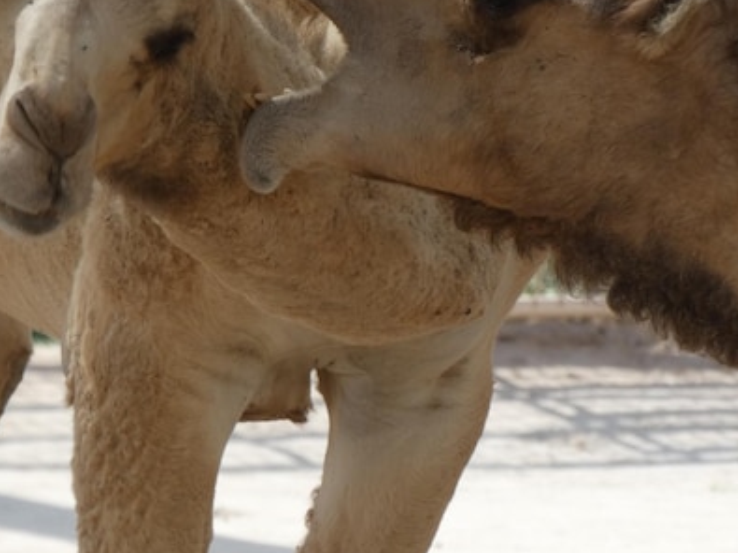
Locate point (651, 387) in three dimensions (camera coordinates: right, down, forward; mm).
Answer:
(1176, 463, 20542)

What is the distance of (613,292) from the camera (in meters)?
6.57

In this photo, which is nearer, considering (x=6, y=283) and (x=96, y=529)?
(x=96, y=529)

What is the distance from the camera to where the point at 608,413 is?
19.6 m

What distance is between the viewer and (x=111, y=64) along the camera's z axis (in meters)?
6.68

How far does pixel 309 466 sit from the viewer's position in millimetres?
17956

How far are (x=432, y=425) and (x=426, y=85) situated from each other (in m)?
2.04

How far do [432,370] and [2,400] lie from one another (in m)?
3.30

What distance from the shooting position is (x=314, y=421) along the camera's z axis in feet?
62.7

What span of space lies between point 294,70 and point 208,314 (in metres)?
0.53

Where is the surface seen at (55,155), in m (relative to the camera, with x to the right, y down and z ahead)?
(-0.41, -0.16, 6.38)

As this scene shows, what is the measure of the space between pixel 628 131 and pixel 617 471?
11.6 metres

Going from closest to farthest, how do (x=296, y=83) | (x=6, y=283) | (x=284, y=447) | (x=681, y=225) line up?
(x=681, y=225) → (x=296, y=83) → (x=6, y=283) → (x=284, y=447)

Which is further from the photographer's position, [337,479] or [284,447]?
[284,447]

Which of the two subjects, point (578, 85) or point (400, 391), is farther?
point (400, 391)

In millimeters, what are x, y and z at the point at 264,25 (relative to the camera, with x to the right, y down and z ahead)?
(-165, -396, 7759)

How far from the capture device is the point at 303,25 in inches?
313

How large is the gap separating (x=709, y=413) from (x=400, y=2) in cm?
1301

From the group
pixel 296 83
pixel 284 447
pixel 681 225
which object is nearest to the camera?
pixel 681 225

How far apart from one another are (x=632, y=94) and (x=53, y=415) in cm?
1309

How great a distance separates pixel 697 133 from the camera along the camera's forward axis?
6.32 m

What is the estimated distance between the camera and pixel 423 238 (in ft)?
25.0

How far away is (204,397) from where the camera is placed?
8.12 metres
